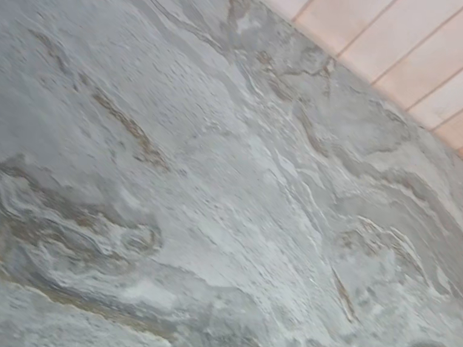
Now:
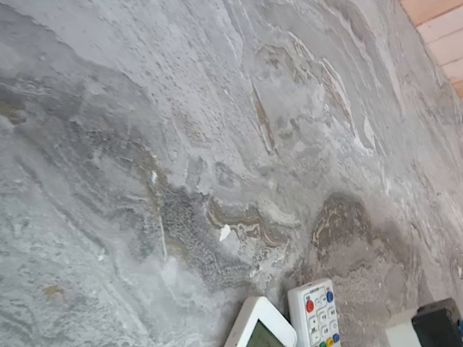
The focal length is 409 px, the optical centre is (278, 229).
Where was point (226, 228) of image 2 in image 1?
out of view
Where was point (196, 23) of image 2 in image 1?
[285, 235]
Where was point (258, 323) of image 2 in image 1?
out of view
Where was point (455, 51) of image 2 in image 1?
out of view
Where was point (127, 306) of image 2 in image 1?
out of view
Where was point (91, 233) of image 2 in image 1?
out of view
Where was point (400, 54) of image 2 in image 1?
out of view
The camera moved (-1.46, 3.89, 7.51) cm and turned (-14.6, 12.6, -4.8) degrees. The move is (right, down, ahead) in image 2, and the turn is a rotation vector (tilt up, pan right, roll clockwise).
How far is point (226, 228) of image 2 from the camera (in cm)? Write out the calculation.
In image 1: out of view, so can't triangulate
Depth ≈ 28.0 cm
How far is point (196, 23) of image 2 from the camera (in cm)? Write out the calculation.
In image 1: (285, 235)
Lens distortion: small, but non-square pixels can throw off triangulation
Depth ≈ 27.3 cm
